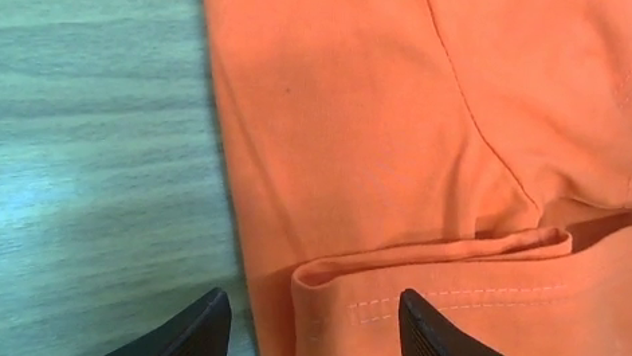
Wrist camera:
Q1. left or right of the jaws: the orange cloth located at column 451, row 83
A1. Looks like right.

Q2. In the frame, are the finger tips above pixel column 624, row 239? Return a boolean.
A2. False.

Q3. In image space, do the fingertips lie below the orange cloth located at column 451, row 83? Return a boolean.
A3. True.

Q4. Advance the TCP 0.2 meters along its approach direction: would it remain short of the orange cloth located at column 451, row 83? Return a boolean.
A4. False

